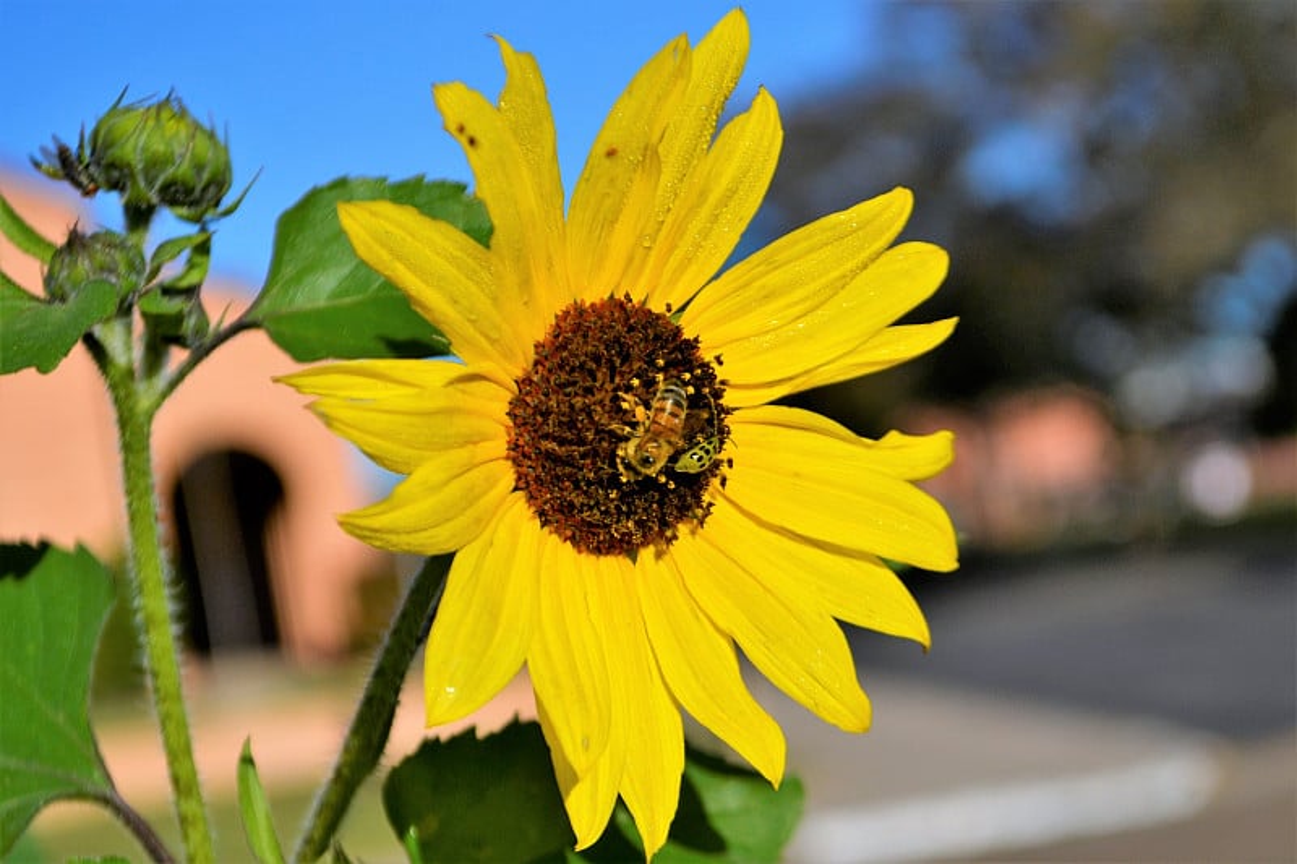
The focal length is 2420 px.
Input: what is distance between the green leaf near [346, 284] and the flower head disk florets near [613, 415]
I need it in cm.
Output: Estimated: 5.1cm.
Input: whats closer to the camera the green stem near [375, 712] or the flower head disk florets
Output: The green stem is in front.
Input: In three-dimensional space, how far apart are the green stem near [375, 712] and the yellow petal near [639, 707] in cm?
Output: About 3.7cm, straight-line.
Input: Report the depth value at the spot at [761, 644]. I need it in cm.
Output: Somewhere near 34.9cm.
